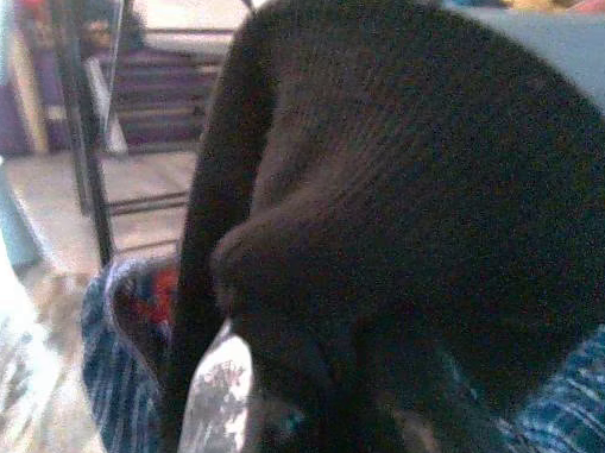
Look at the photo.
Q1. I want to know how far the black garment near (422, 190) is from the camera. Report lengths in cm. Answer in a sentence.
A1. Along the camera's viewing axis, the black garment near (422, 190) is 5.9 centimetres out.

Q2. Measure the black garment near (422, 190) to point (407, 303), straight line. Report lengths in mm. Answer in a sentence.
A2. The Euclidean distance from the black garment near (422, 190) to point (407, 303) measures 16 millimetres.

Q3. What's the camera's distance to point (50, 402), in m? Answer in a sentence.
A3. Measured from the camera, point (50, 402) is 0.802 metres away.

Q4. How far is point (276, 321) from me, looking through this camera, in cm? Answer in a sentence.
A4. Point (276, 321) lies at roughly 6.3 centimetres from the camera.

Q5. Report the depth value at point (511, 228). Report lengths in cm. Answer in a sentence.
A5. The depth of point (511, 228) is 6.1 centimetres.

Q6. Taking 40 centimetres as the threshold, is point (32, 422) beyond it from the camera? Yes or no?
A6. Yes

